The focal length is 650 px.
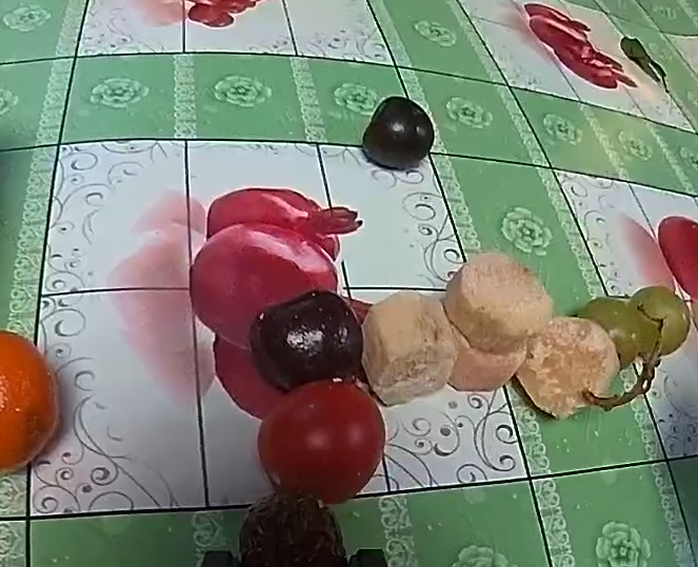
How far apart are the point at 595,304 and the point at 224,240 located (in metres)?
0.124

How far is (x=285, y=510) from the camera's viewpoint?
11.6 cm

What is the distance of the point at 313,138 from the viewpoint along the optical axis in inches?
9.69

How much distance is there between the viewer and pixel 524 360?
193 mm

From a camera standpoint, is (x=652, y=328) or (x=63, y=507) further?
(x=652, y=328)

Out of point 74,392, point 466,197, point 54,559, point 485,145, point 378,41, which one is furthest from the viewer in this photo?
point 378,41

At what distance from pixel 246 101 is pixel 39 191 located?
90mm

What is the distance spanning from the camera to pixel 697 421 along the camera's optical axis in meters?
0.218

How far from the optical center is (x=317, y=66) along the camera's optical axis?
27.7 centimetres

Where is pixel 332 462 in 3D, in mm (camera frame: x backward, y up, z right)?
(-145, -41, -4)

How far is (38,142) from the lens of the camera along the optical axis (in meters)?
0.214

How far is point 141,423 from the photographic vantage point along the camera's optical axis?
0.162 meters

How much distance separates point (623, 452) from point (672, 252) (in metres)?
0.117

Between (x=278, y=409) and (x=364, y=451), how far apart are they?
2.3 cm

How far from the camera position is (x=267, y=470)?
14.8 cm

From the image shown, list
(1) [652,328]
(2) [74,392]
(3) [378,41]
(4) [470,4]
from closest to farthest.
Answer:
(2) [74,392]
(1) [652,328]
(3) [378,41]
(4) [470,4]

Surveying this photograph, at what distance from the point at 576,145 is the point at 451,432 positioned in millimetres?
178

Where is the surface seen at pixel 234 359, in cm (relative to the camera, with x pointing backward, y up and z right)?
(-18.1, -2.1, -3.2)

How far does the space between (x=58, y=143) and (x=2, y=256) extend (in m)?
0.054

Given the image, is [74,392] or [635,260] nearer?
[74,392]

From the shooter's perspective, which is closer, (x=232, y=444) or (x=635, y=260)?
(x=232, y=444)

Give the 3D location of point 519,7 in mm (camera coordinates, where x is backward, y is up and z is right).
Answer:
(-382, 180, 110)

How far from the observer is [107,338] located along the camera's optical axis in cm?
17.4
